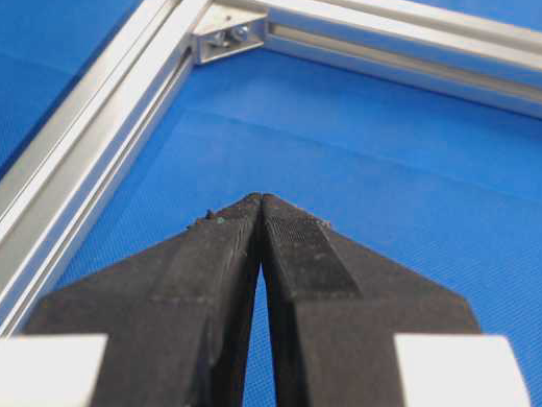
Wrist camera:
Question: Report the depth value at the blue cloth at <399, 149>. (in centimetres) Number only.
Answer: 30.7

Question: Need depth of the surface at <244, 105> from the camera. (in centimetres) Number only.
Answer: 31.7

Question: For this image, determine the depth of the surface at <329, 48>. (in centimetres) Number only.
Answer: 33.1

